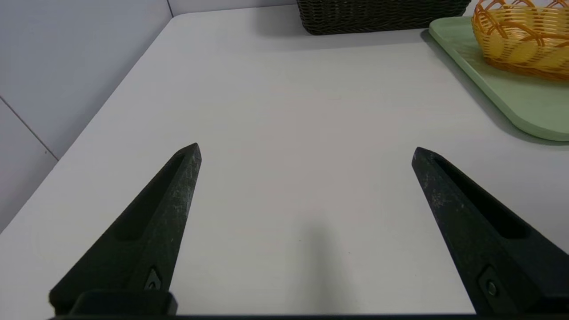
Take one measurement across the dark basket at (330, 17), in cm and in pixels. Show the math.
Physical span ≈ 21.1 cm
Edges: (300, 17), (445, 17)
Span in pixels = 445 - 300 = 145 px
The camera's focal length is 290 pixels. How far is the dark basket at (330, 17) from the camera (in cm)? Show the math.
Depth = focal length × physical span / span in pixels = 290 × 21.1 / 145 = 42.2 cm
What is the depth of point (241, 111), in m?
0.305
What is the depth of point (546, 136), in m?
0.236
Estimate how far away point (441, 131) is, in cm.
25.9
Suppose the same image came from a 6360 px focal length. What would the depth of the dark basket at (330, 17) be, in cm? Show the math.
Depth = focal length × physical span / span in pixels = 6360 × 21.1 / 145 = 925.5 cm
